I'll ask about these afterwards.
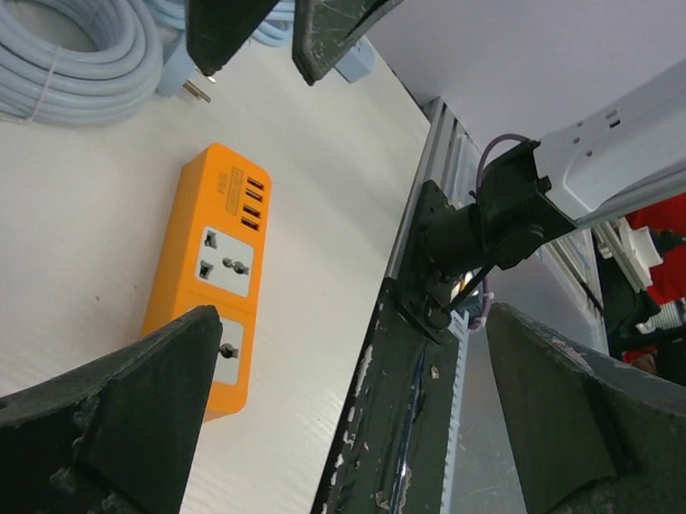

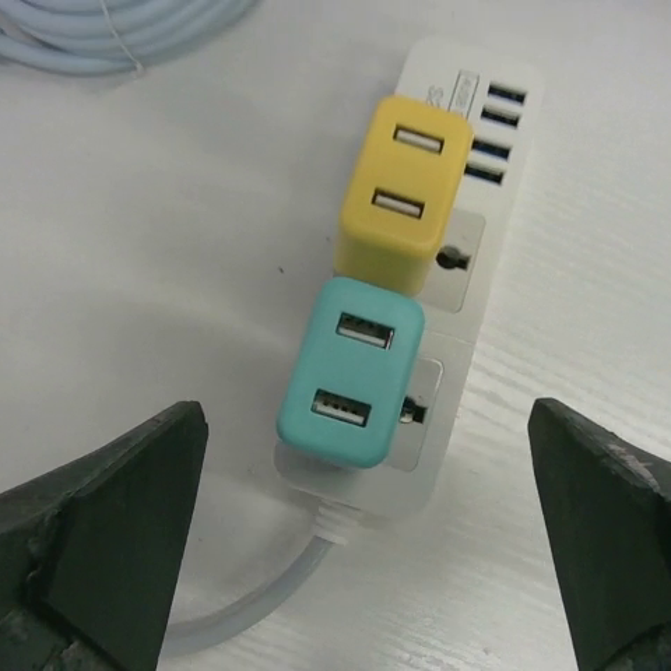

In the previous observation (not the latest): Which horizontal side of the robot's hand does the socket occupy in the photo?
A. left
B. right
A.

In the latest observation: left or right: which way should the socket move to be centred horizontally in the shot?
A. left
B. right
A.

